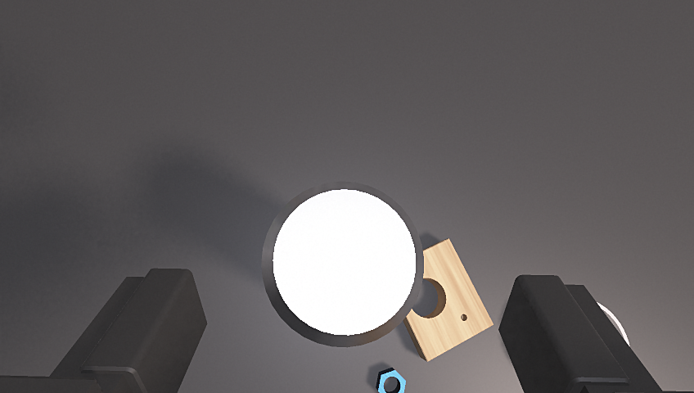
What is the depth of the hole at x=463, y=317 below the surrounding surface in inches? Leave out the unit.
0.2
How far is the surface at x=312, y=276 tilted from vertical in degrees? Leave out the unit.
90
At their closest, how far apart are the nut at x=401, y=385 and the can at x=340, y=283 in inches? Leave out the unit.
1.8
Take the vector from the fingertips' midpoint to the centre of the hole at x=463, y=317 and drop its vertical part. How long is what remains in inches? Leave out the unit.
3.6
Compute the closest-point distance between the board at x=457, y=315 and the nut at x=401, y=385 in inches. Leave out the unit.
0.7
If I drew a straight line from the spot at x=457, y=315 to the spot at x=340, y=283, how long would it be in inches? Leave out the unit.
5.8
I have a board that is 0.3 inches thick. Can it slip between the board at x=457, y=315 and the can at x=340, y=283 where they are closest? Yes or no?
Yes
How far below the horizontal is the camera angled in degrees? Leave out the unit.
74
